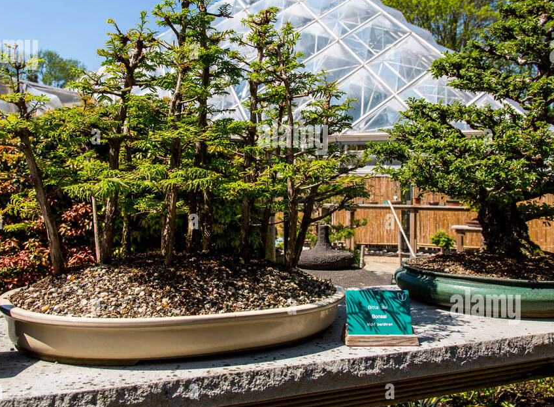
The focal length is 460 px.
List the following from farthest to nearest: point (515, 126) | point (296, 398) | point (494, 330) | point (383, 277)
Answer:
1. point (383, 277)
2. point (515, 126)
3. point (494, 330)
4. point (296, 398)

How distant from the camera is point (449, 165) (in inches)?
153

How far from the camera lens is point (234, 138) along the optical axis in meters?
5.86

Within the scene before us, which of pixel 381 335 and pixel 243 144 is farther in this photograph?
pixel 243 144

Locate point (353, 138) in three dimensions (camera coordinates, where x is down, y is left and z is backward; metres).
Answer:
(-1.94, -2.27, -13.31)

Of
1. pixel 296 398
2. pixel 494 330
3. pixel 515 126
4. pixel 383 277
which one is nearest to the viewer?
pixel 296 398

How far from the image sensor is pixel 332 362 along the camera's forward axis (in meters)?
2.76

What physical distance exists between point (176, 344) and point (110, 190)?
989 mm

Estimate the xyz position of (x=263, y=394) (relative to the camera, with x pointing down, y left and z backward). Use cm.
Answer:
(105, 7, -264)

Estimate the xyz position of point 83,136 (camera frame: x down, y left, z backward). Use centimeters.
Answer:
(-49, 142, -339)

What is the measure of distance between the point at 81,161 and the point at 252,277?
151cm

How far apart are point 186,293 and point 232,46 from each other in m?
16.0

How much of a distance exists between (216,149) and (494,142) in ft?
7.72

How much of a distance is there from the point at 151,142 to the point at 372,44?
614 inches

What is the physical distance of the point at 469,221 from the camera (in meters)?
9.33

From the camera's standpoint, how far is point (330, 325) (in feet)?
11.2

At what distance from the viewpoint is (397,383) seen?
2.96 metres

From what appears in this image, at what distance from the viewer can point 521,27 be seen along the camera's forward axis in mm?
4233

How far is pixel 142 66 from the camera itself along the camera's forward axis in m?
3.44

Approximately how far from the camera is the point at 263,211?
403 centimetres

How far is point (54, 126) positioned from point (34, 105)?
21 cm

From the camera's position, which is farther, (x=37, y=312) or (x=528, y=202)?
(x=528, y=202)
